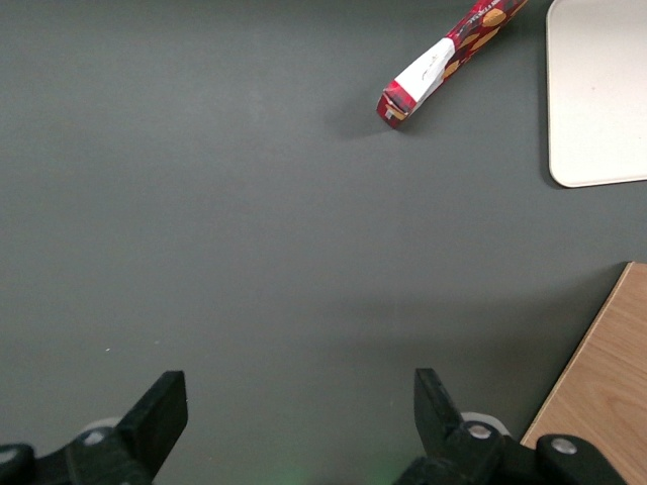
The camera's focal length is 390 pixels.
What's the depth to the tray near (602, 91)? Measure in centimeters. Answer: about 55.3 cm
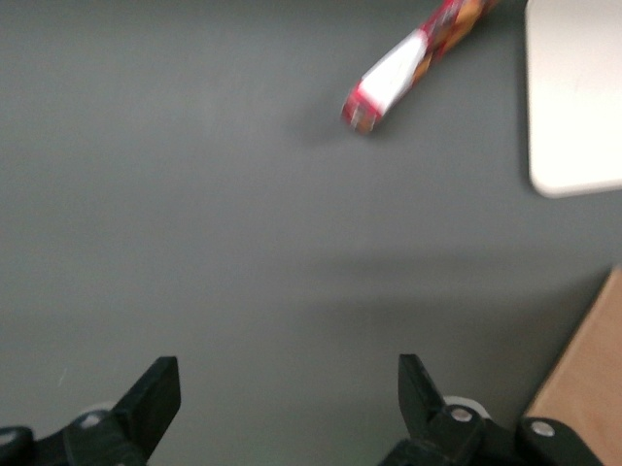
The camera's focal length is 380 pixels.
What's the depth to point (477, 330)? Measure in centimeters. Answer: about 55.2 cm
